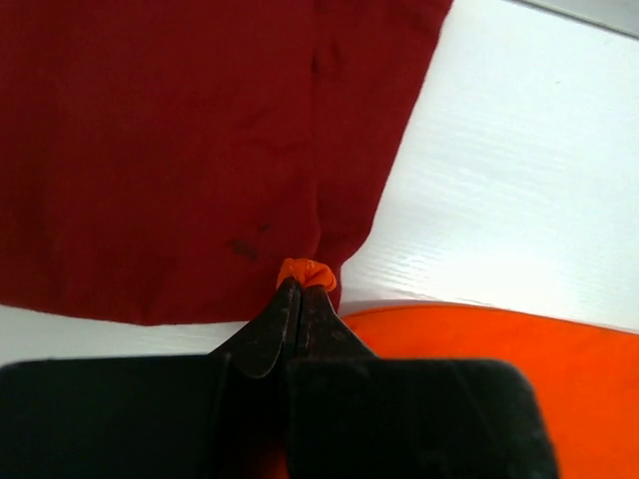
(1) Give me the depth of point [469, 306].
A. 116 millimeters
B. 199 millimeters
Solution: B
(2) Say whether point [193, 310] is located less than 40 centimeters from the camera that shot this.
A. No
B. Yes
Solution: B
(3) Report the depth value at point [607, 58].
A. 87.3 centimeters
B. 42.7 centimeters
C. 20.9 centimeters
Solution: C
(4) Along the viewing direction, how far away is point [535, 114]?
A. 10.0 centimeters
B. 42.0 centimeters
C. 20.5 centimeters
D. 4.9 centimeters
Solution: C
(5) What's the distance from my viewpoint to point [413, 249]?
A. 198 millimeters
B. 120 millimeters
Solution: A
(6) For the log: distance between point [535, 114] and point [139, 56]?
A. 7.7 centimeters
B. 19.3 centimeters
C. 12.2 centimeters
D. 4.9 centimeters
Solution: B
